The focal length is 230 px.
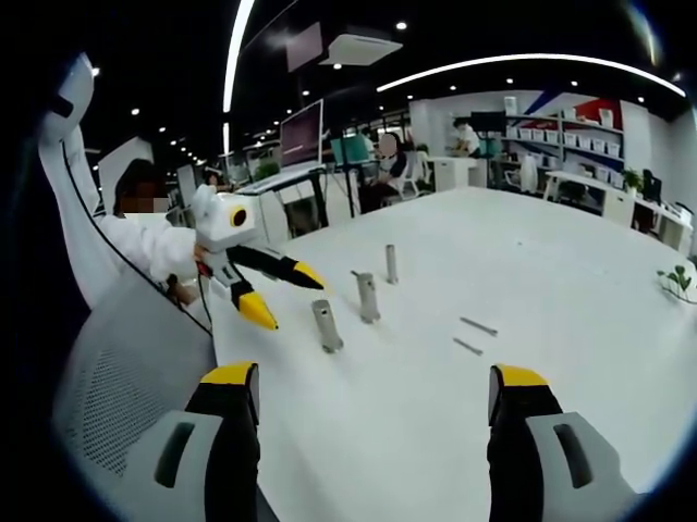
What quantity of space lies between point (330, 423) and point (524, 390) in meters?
0.169

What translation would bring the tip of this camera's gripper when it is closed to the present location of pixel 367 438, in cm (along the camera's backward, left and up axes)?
(-3.3, 0.0, -8.5)

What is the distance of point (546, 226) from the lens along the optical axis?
50.1cm

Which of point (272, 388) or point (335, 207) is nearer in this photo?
point (272, 388)

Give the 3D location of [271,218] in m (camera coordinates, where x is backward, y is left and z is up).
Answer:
(-1.101, 0.463, 0.250)

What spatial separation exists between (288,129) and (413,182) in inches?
76.03

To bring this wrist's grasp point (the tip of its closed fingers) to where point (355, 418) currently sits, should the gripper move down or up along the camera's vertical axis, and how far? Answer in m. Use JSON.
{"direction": "down", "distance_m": 0.076}

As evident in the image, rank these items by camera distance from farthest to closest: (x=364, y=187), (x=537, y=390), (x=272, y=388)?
(x=364, y=187) > (x=272, y=388) > (x=537, y=390)

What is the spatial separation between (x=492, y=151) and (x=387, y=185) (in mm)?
2357

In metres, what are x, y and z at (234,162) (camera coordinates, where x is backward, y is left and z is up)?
(-4.147, 2.799, 2.289)

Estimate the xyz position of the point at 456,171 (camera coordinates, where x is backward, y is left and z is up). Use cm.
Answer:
(-299.3, -137.3, 140.1)

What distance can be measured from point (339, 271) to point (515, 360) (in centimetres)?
32.8

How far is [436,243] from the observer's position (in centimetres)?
48.8

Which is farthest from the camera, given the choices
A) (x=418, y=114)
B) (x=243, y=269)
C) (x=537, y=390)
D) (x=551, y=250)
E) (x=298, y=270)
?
(x=418, y=114)

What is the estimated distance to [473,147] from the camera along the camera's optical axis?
334.4cm

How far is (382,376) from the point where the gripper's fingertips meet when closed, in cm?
10.7

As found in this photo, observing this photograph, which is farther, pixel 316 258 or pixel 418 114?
pixel 418 114

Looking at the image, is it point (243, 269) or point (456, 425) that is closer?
point (456, 425)

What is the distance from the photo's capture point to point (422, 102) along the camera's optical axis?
183.23 inches

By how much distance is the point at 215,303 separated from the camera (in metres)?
0.382

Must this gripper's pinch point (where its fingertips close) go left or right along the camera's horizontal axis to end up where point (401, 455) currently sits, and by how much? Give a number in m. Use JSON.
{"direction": "right", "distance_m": 0.027}

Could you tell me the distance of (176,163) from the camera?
349.3 centimetres

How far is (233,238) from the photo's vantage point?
0.258 metres

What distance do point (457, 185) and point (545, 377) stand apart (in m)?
3.420

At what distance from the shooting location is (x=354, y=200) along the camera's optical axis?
7.413 ft

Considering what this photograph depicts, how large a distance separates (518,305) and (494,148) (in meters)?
4.085

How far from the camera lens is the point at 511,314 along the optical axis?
0.259 metres
